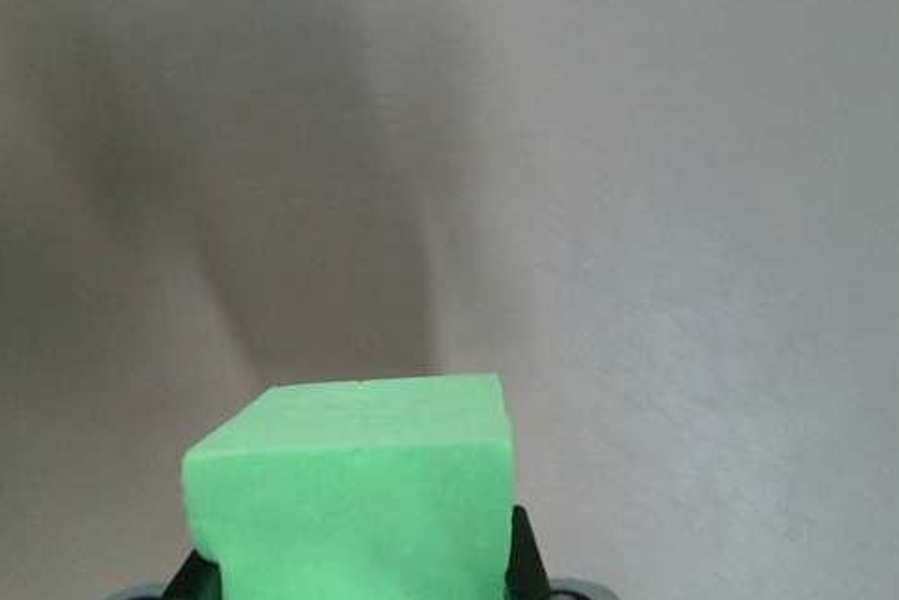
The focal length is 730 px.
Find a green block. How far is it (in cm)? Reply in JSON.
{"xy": [346, 501], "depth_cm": 12.2}
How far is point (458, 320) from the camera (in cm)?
25.2
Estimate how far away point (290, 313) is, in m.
0.259
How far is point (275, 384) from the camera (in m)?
0.263
